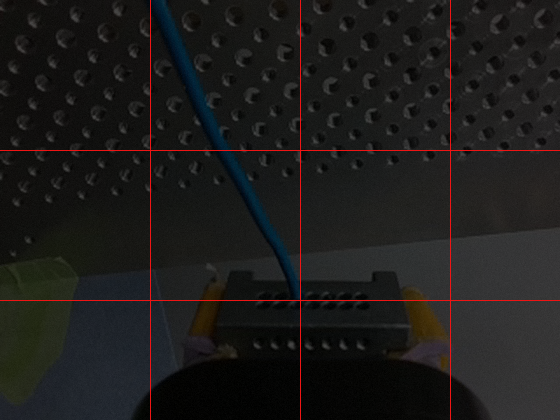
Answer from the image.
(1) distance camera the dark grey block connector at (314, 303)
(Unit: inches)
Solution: 4.6 inches
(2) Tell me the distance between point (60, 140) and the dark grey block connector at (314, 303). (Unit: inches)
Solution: 8.7 inches
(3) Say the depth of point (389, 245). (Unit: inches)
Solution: 13.3 inches
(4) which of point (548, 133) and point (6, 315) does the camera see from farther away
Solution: Point (6, 315)
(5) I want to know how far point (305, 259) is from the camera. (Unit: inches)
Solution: 14.5 inches
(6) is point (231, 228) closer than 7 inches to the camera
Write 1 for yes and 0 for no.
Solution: 0
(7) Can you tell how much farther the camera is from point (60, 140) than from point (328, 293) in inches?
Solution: 6.7 inches
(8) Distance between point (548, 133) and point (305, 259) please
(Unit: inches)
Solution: 6.8 inches
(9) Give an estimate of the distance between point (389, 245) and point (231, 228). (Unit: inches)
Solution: 4.0 inches
